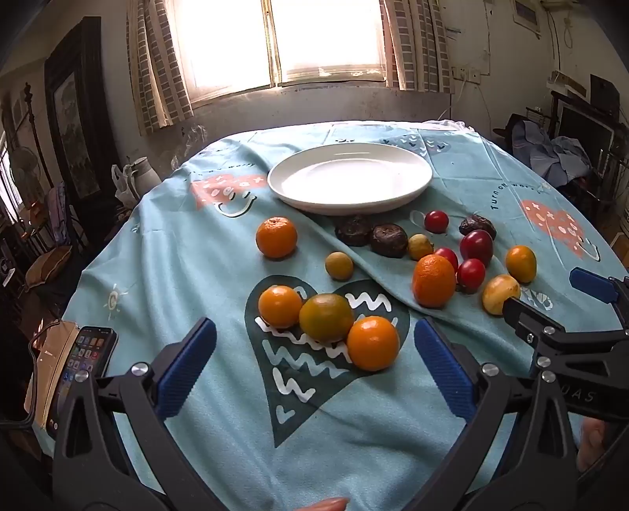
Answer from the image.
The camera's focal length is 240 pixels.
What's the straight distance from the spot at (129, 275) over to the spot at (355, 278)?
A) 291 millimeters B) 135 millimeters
A) 291 millimeters
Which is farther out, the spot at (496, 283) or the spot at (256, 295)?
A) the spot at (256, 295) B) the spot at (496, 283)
A) the spot at (256, 295)
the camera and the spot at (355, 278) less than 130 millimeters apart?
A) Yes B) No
B) No
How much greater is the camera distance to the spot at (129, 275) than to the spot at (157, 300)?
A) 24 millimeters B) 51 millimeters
B) 51 millimeters
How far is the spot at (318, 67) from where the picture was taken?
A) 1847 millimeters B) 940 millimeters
B) 940 millimeters
